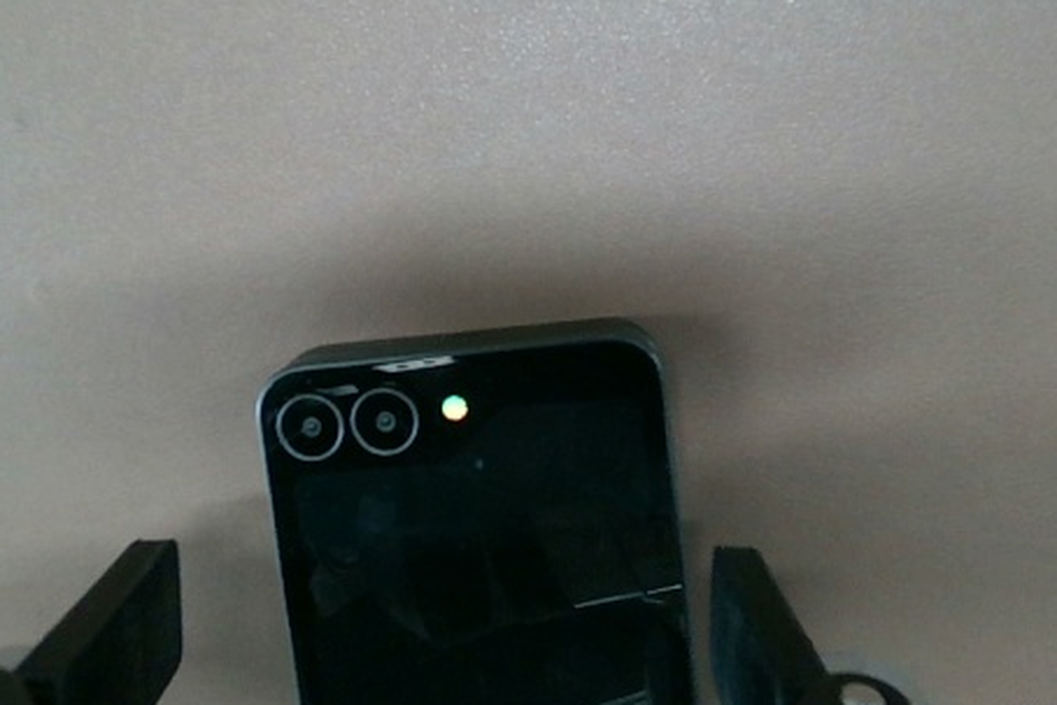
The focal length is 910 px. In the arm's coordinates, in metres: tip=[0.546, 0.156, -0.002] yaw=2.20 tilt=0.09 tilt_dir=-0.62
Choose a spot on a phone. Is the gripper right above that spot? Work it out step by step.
Phone: at (476, 510)
Going straight down, the gripper lands at: (448, 565)
Offset right in the image ~ 0.006 m
Offset up in the image ~ 0.013 m
Image right, in the arm's axes = (cos(yaw), sin(yaw)) = (cos(2.20), sin(2.20)) = (-0.589, 0.808)
Image up, in the arm's axes = (-sin(yaw), cos(yaw)) = (-0.808, -0.589)
Move = offset right * image right + offset up * image up = 0.006 * (-0.589, 0.808) + 0.013 * (-0.808, -0.589) = (-0.014, -0.003) m
New position = tip + move = (0.546, 0.156) + (-0.014, -0.003) = (0.532, 0.153) m
Length of the move = sqrt((-0.014)**2 + (-0.003)**2) = 0.014 m
Lined up (within 0.02 m)? 0.014 < 0.02, so yes
